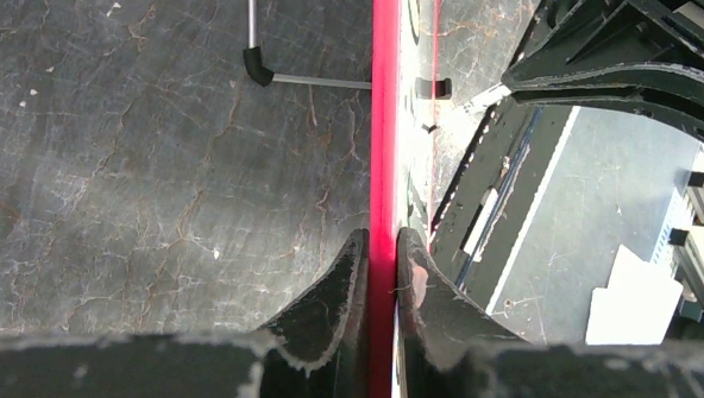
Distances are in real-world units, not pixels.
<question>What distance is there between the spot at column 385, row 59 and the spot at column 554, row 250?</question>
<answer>Around 52.9 cm.</answer>
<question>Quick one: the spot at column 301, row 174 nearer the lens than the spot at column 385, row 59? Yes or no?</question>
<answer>No.</answer>
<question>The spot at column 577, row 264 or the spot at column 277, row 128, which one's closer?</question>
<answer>The spot at column 277, row 128.</answer>
